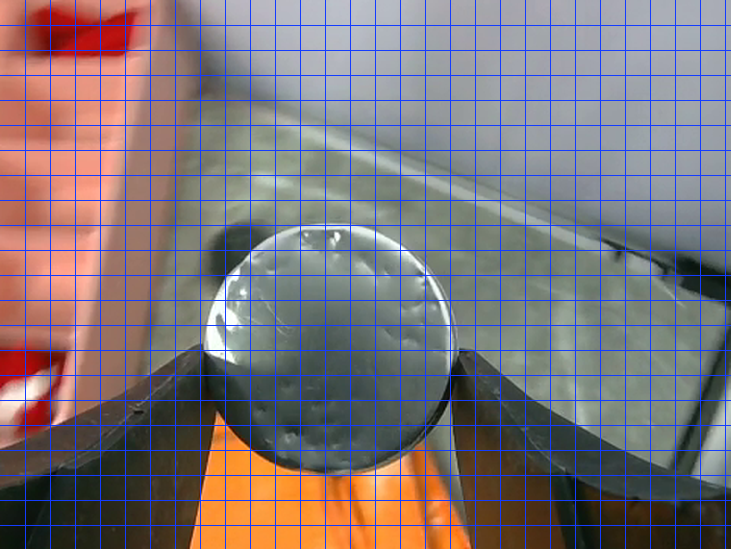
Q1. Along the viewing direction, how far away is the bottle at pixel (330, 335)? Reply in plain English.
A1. 5.2 in, roughly.

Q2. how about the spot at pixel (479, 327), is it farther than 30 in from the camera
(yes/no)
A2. no

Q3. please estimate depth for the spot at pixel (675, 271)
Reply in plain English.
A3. 14.8 in from the camera.

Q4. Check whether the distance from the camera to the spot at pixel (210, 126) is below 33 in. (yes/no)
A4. yes

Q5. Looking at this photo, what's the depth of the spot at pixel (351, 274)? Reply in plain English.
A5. I'd say 5.3 in.

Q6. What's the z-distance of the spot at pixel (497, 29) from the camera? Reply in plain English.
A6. Roughly 11.5 in from the viewpoint.

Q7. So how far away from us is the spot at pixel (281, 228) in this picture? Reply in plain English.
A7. Its depth is about 15.9 in.

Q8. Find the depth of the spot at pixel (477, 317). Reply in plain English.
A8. That's 14.5 in.

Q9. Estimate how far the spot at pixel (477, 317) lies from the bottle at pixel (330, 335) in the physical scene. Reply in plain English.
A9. It's about 9.8 in.

